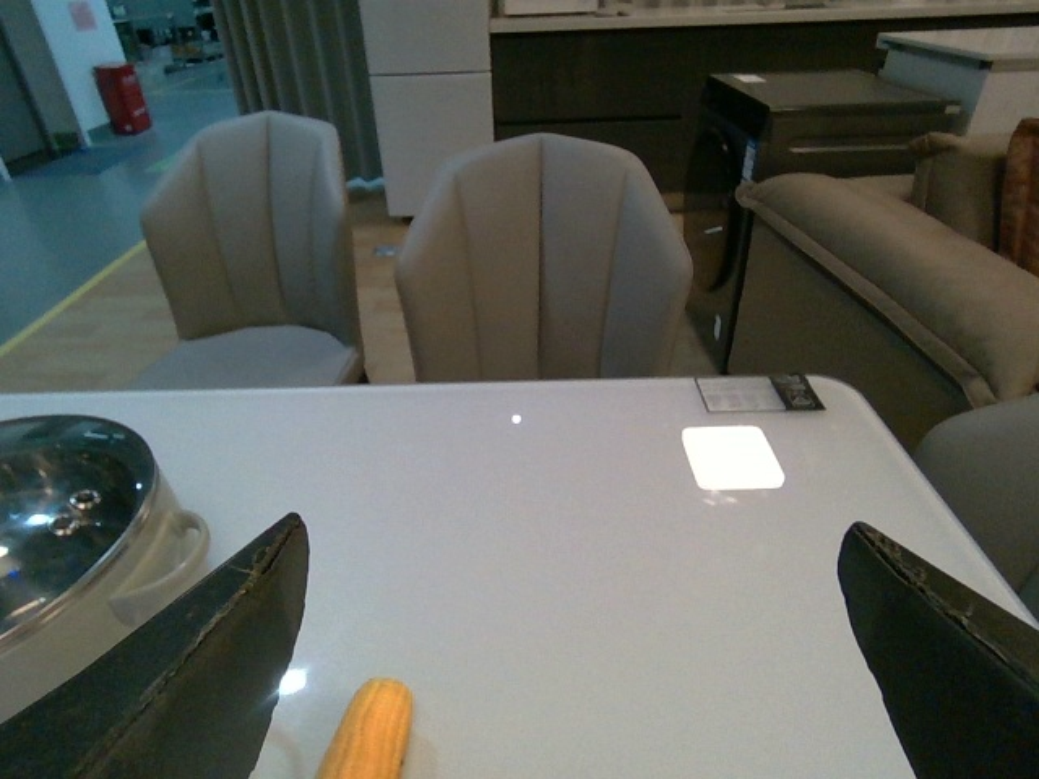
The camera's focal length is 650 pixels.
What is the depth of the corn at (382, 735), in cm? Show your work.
True size ≈ 4.3 cm
Endpoints: (339, 724), (408, 742)
Size in pixels = √((408 - 339)² + (742 - 724)²) = 71 px
Distance from the camera = focal length × true size / size in pixels = 650 × 4.3 / 71 = 39.4 cm
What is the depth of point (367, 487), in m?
0.655
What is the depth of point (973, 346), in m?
0.992
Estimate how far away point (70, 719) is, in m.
0.061
